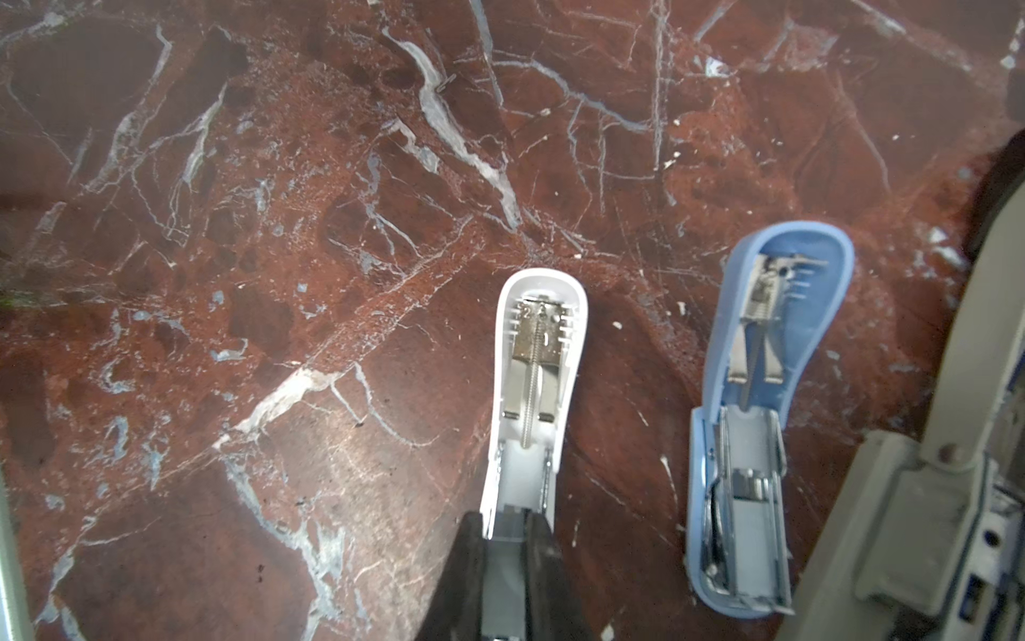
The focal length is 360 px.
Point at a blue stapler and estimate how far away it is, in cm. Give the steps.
Pixel: (791, 263)
Edges: (724, 614), (793, 221)
Apparent span = √((793 − 724)² + (614 − 221)²) = 399 px
Physical span ≈ 11.0 cm
Depth = focal length × physical span ÷ apparent span = 360 × 11.0 ÷ 399 = 9.9 cm
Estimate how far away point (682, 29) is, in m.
0.172
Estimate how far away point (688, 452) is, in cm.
12.8
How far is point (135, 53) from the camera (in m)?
0.195
